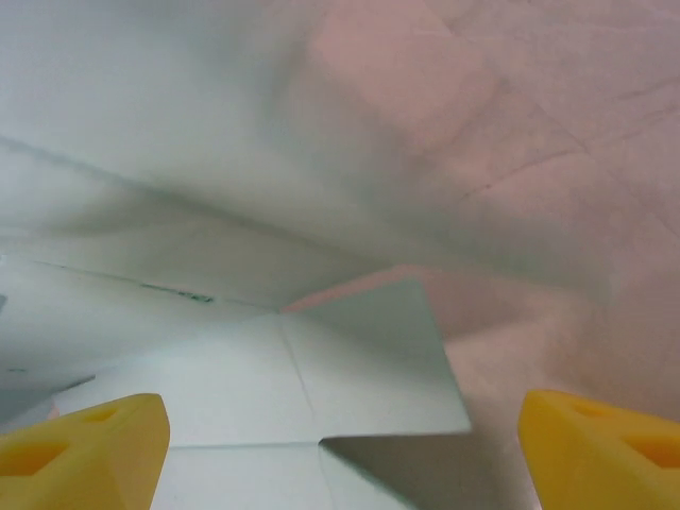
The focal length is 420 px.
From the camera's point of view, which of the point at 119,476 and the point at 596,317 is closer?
the point at 119,476

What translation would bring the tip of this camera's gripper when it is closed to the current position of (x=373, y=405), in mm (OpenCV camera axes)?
(11, 12, 38)

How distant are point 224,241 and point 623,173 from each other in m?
0.128

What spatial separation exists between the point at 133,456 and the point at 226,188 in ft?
0.333

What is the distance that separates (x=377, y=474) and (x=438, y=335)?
0.166 ft

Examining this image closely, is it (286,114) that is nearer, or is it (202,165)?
(286,114)

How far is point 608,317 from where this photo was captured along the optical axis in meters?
0.096

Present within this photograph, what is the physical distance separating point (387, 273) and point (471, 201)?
3.2 cm

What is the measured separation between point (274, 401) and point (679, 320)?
122 millimetres

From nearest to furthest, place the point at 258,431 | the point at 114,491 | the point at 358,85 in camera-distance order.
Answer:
the point at 114,491 → the point at 358,85 → the point at 258,431

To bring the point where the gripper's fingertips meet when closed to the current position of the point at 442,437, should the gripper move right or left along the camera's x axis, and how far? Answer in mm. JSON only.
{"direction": "right", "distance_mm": 29}

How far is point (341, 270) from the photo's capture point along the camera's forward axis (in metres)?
0.134

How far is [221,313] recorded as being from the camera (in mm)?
166

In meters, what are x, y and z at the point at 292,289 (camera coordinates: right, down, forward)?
(-0.015, 0.011, 0.145)

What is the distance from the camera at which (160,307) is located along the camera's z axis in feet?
0.605

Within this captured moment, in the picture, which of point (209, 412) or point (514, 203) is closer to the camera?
point (514, 203)

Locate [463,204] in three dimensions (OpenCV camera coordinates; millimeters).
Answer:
(35, -14, 112)

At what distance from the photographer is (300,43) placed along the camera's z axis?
0.138m

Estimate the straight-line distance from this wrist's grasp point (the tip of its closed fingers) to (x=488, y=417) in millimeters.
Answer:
45

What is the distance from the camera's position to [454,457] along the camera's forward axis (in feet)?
0.384

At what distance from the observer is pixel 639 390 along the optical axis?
9.3cm

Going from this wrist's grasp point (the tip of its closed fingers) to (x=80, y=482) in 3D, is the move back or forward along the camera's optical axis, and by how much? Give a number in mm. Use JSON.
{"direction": "back", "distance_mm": 28}

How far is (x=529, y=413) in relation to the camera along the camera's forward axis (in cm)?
8.9

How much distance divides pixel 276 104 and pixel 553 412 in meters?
0.122

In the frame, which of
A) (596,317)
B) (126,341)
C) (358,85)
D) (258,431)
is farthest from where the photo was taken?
(126,341)

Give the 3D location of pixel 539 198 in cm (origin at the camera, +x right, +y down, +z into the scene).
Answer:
(5.0, -1.4, 10.2)

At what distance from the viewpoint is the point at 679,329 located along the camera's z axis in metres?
0.089
